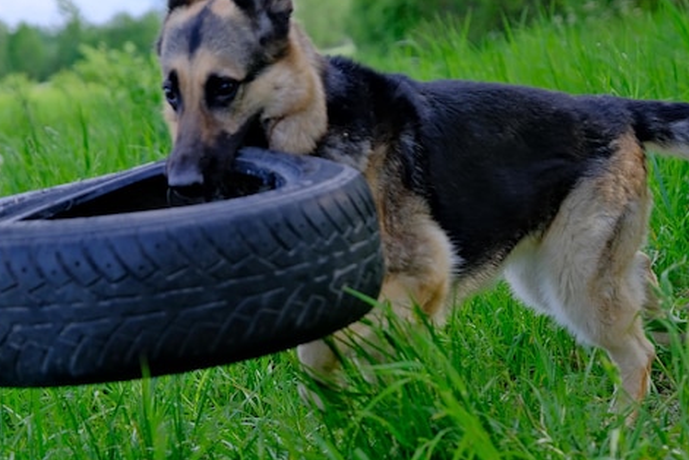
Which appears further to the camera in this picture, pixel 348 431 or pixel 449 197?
pixel 449 197

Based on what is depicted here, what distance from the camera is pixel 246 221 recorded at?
2.47m

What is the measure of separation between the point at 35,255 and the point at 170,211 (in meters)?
0.35

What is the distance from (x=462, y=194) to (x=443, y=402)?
1302 mm

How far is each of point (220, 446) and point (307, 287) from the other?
32.0 inches

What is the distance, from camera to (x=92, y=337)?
240cm

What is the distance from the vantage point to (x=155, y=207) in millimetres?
3693

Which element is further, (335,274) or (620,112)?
(620,112)

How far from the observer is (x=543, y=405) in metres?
2.81

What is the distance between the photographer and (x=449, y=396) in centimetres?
243

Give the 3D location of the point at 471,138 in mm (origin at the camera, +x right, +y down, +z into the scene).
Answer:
(508, -365, 3833)

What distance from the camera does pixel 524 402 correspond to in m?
3.05

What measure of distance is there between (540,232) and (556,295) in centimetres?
28

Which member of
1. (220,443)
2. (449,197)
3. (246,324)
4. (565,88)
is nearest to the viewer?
(246,324)

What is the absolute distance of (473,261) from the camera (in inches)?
150

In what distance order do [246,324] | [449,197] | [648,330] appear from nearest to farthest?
[246,324] < [449,197] < [648,330]

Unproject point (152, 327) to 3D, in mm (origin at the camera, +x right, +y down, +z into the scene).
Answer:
(-476, 242, 2389)

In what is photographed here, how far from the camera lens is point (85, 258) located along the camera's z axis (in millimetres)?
2382

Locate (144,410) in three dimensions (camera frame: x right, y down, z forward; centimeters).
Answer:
(-63, 56, 300)

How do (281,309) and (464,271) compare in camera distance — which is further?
(464,271)

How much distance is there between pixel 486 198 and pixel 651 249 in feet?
4.03

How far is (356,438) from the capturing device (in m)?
2.71

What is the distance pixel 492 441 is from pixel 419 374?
0.28 meters
